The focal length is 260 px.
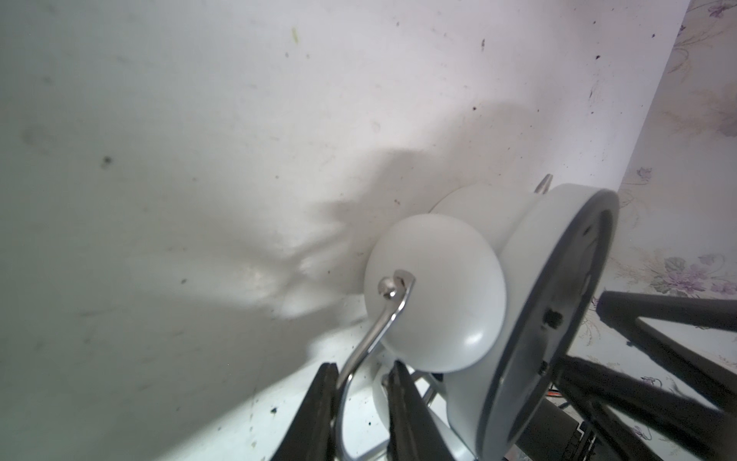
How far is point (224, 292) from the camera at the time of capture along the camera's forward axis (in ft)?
0.238

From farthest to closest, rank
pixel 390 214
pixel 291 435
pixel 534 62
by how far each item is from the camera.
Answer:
pixel 534 62
pixel 390 214
pixel 291 435

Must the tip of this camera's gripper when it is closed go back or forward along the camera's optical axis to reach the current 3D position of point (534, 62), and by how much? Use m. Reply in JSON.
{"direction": "forward", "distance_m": 0.039}

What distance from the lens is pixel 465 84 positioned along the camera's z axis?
0.105 metres

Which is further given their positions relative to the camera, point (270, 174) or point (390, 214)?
point (390, 214)

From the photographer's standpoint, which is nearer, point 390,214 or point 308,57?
point 308,57

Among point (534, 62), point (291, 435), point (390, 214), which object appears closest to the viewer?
point (291, 435)

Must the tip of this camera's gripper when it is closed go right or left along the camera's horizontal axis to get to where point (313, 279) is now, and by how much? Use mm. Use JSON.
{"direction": "left", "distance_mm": 18}

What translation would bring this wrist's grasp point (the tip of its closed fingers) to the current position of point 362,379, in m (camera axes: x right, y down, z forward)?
(-0.001, 0.018, 0.029)

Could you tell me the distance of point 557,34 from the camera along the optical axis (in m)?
0.141

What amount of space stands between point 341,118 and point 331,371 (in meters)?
0.077

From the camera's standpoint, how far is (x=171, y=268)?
2.46 inches

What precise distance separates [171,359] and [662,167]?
0.666 metres

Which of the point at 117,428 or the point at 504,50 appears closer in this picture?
the point at 117,428

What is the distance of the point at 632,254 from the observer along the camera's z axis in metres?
0.466

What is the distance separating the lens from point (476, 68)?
0.347 ft

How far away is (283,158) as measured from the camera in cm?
7.0

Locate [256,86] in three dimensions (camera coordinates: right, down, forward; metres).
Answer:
(-0.025, -0.031, 0.061)

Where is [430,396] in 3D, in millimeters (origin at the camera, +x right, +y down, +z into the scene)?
(29, 70, 115)

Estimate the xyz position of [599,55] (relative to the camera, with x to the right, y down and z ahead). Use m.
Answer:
(0.174, -0.120, 0.191)

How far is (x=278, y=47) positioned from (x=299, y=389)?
0.109 meters

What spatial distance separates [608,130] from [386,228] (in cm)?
31.6

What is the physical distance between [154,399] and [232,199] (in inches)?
2.18

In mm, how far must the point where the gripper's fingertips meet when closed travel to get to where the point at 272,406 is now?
37

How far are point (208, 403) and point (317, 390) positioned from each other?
0.113 ft

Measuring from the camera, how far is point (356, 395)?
0.126 m

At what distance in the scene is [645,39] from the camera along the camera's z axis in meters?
0.256
